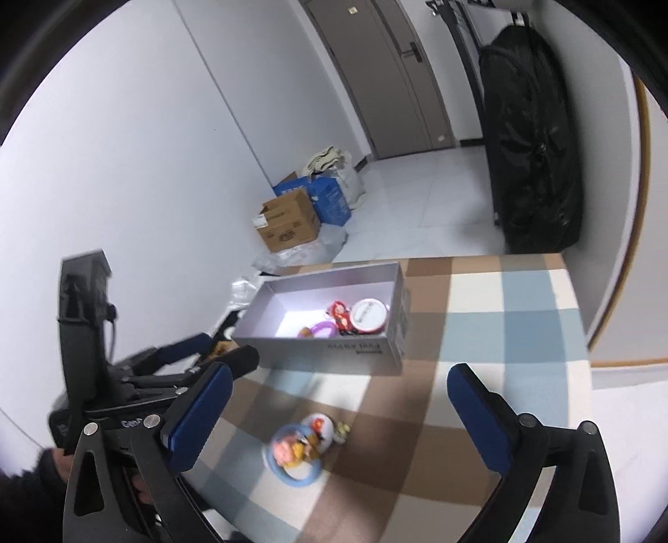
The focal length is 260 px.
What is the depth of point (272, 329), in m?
0.337
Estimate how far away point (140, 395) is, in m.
0.105
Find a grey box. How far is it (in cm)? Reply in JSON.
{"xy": [286, 304], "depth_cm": 35.5}
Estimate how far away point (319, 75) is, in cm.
169.3
